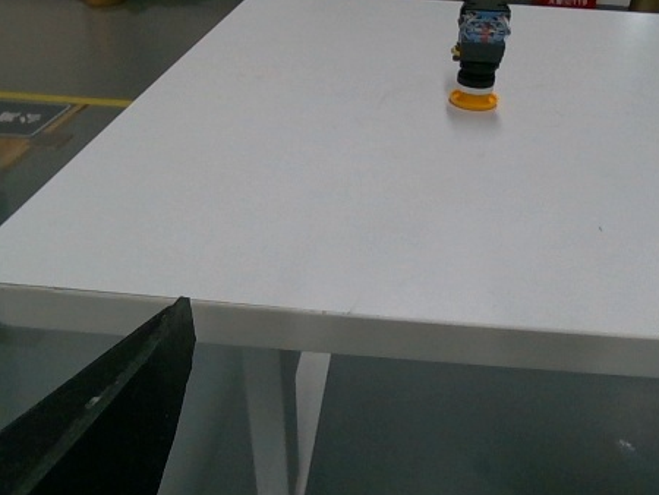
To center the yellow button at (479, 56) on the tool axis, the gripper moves 2.9 inches to the right and 2.2 inches down.
